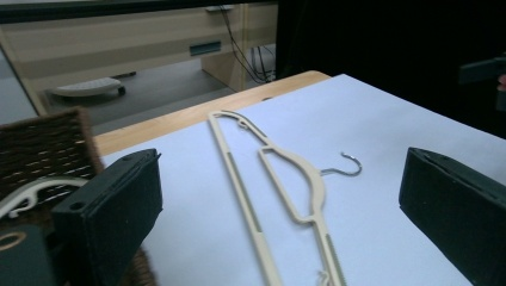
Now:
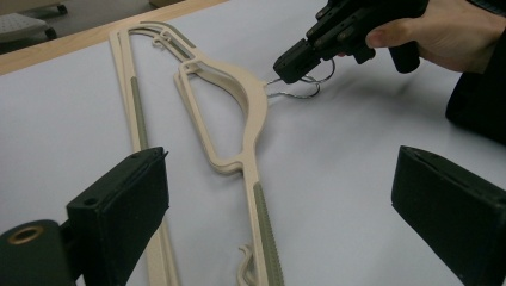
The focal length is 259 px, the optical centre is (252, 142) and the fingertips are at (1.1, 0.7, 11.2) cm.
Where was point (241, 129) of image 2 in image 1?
[309, 197]
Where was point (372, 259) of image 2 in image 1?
out of view
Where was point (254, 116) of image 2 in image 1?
[317, 191]
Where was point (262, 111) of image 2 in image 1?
[321, 188]
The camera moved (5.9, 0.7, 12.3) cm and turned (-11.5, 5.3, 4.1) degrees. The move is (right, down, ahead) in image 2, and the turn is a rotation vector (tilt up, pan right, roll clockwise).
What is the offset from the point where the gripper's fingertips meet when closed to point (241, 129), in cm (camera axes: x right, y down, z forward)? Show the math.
Same point in image 1: (309, 197)
Lens distortion: small
With the camera's turn undone = (309, 197) rotated by (11.5, -5.3, -4.1) degrees = (285, 141)
Disparity in x = 285 − 241 = 44 px
Pixels from centre = 285 − 252 = 33 px
Depth = (focal length × move right − pixels from centre × move ahead) ÷ disparity = (259 × 5.9 − 33 × 12.3) ÷ 44 = (1528.1 − 405.9) ÷ 44 = 1122.2 ÷ 44 = 25.5 cm
Right of the camera = (x − centre x) × depth ÷ focal length = (241 − 252) × 25.5 ÷ 259 = -1.1 cm
Down from the camera = (y − centre y) × depth ÷ focal length = (129 − 142) × 25.5 ÷ 259 = -1.3 cm
From the fingertips = (right, down, depth) − fingertips = (-1.1, -1.3, 25.5) − (1.1, 0.7, 11.2) = (-2.2, -2.0, 14.3) cm
Would the fingertips close on that exact spot? no
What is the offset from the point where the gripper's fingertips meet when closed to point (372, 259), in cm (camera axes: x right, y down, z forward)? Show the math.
Same point in image 1: out of view, so can't triangulate
Estimated depth ≈ 17.2 cm
Right of the camera ≈ 8.1 cm
Down from the camera ≈ 7.9 cm
From the fingertips = (right, down, depth) − fingertips = (8.1, 7.9, 17.2) − (1.1, 0.7, 11.2) = (7.0, 7.2, 6.0) cm
Would the fingertips close on that exact spot? no
